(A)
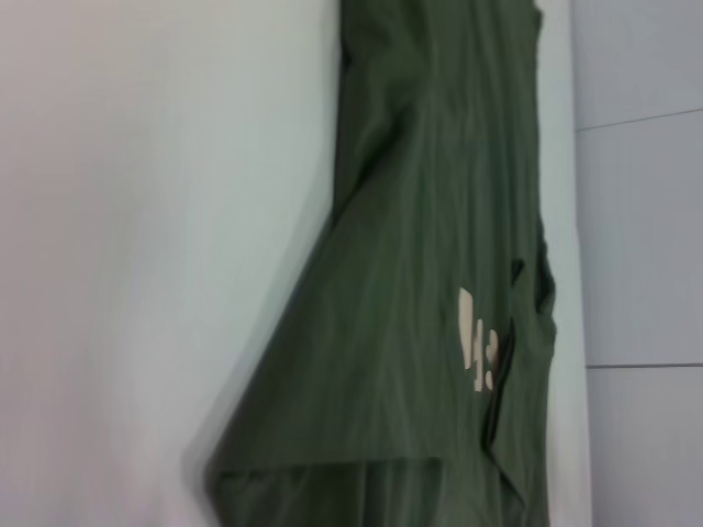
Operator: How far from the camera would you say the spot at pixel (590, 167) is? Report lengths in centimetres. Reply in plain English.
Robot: I'd estimate 102.5 cm.
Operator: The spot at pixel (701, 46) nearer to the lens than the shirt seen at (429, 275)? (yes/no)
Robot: no
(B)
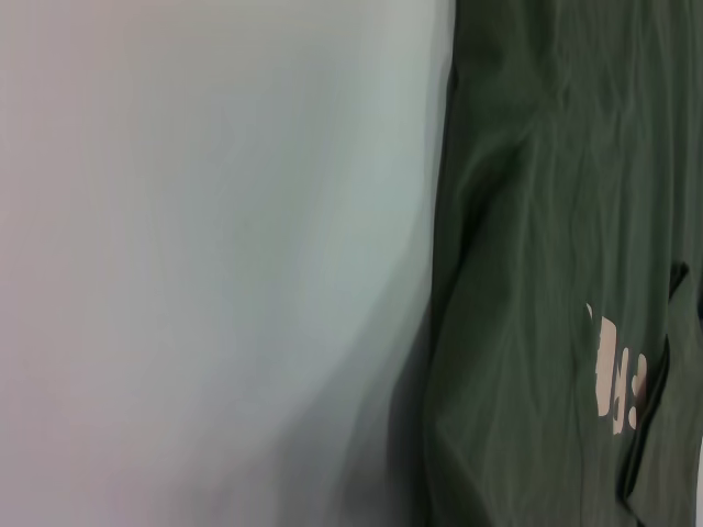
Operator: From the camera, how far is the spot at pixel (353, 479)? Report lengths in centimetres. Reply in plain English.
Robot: That's 18.8 cm.
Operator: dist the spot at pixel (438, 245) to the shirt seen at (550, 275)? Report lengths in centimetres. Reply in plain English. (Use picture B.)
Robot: About 8.5 cm apart.
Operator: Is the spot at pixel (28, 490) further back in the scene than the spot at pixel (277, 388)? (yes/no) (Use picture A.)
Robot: no
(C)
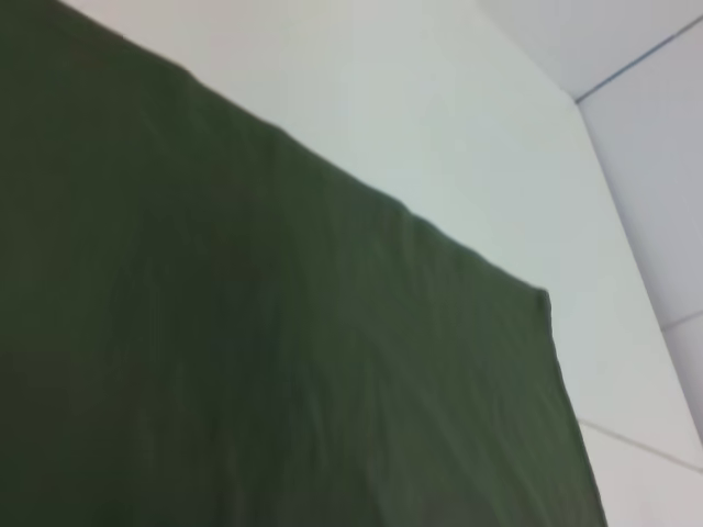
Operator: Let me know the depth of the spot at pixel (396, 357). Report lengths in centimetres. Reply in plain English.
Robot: The depth is 40.5 cm.
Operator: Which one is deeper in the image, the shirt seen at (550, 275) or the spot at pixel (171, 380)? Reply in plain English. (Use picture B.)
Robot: The shirt seen at (550, 275) sits farther back.
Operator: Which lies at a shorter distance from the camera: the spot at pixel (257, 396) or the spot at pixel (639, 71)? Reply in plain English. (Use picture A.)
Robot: The spot at pixel (257, 396) is closer.
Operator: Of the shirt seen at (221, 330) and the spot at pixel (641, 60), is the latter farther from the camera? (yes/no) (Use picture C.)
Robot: yes
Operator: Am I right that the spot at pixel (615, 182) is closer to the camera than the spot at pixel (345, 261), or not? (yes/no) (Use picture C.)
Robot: no
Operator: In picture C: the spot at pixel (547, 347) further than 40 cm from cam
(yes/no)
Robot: yes
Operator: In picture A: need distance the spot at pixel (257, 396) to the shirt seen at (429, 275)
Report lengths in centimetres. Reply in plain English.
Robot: Somewhere around 16.1 cm.
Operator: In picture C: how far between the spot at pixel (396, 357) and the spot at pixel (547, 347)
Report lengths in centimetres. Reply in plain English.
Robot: The distance is about 20.9 cm.
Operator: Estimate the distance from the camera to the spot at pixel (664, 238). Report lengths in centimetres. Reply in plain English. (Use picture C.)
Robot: Around 86.6 cm.
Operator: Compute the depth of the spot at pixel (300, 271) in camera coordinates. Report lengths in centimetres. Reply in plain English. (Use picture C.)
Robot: Roughly 38.0 cm from the viewpoint.
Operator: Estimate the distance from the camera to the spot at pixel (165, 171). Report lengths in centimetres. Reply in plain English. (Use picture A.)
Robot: It's roughly 17.7 cm from the lens.
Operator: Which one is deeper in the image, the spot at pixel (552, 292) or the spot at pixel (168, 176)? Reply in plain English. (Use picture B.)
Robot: The spot at pixel (552, 292) is farther.
